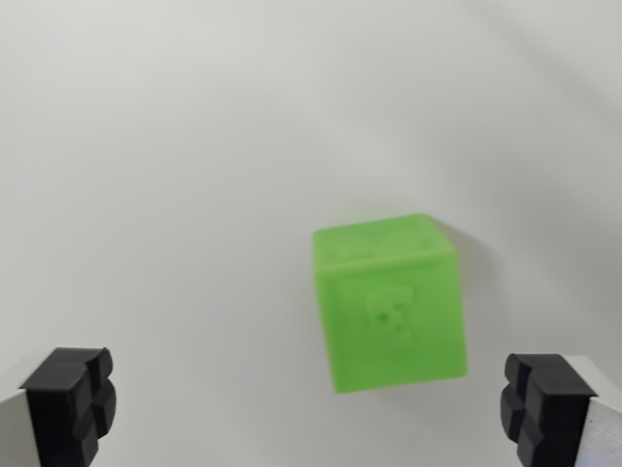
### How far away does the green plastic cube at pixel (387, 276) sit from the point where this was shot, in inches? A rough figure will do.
7 inches

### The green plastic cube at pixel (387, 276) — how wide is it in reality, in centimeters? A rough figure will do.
5 centimeters

